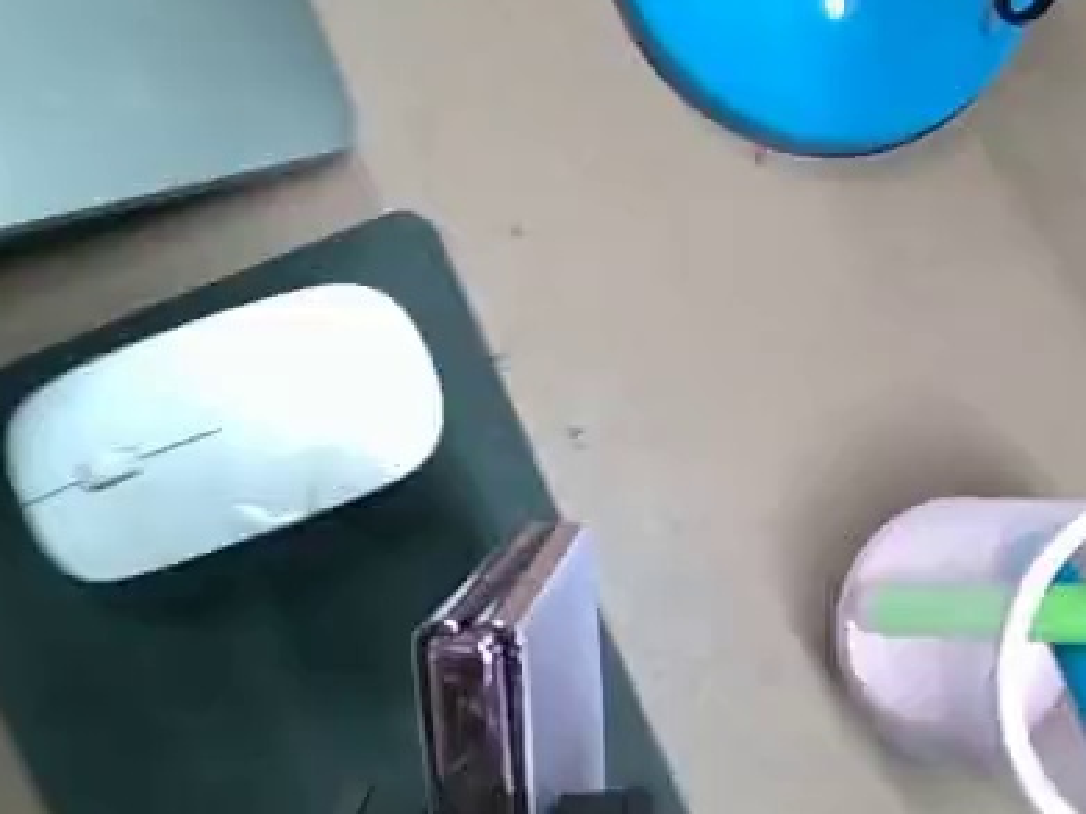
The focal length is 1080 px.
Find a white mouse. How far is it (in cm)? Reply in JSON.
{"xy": [268, 412], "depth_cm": 27.6}
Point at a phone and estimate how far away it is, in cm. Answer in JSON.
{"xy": [509, 648], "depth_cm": 12.9}
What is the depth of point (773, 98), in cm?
31.2
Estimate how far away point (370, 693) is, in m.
0.305
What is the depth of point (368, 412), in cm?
28.2
